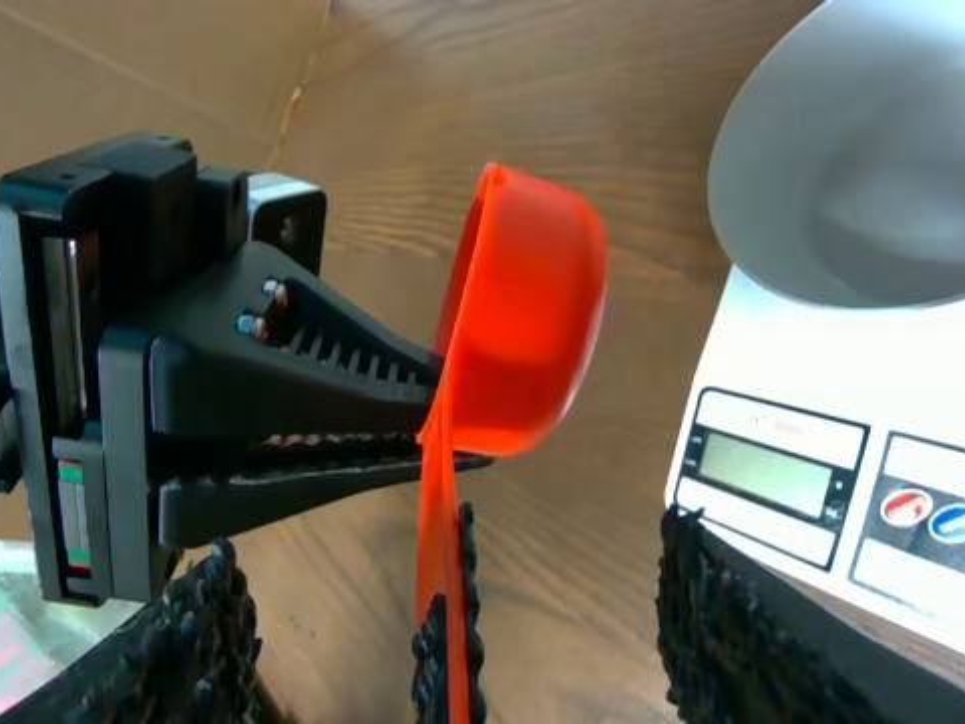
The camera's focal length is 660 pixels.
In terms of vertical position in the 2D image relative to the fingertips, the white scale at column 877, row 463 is further up.
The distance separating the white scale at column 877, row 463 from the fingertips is 206 millimetres.
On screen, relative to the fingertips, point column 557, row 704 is lower.
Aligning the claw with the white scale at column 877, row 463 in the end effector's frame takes 156 millimetres to the right and 57 millimetres down.
